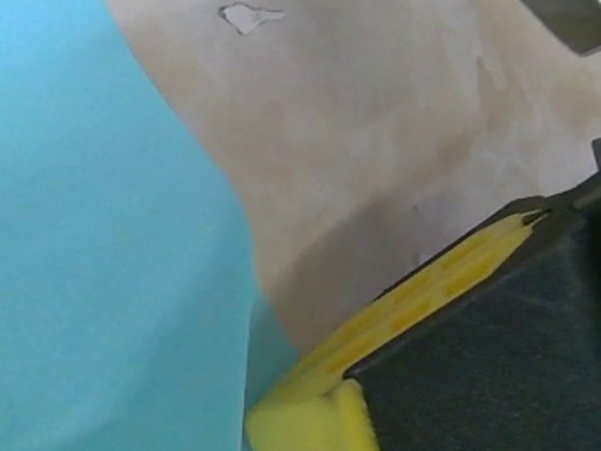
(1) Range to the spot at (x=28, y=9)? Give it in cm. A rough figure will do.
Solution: Around 12 centimetres.
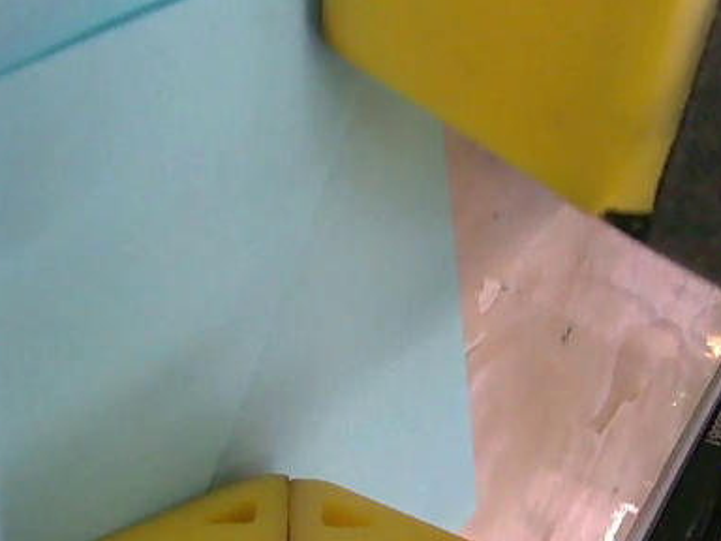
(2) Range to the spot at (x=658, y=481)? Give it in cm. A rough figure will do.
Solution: Around 29 centimetres.
